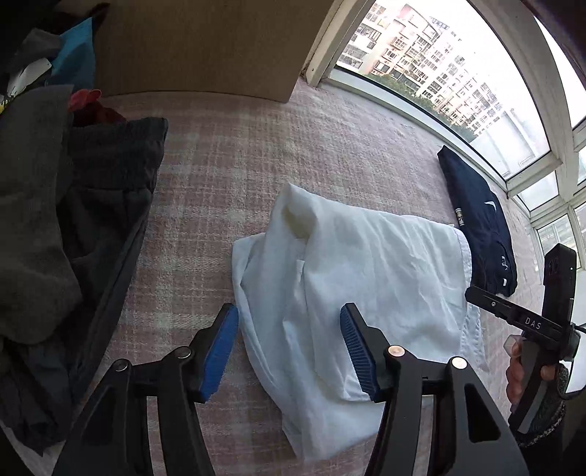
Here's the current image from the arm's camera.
**Depth to point <451, 349>, please. A rough figure will do. Don't use digits.**
Fifteen centimetres

**Report the depth difference of point <354, 95> with respect to point <346, 324>. A rough figure will do. Don't use digits.**
Nineteen centimetres

**Estimate the true distance between point <351, 408> and the folded white cotton shirt at <366, 271>. A rough figure will do. Don't use digits.**
Nine centimetres

**Please determine whether point <436, 283> is closer to the camera than point <351, 408>. True or false?**
False

**What's the spatial distance between point <443, 127> and point <346, 324>? A rough figure will do. Don't use digits.**
Fifty-five centimetres

**How far from the camera would you say the folded white cotton shirt at <366, 271> is? A rough figure will do. Don't use digits.**
Fourteen centimetres

**Does point <441, 356> or point <443, 127> sit farther from the camera?**
Point <443, 127>

**I want to know how far point <436, 283> is from point <441, 356>. A rough figure will do. Don't use digits.**
Seven centimetres

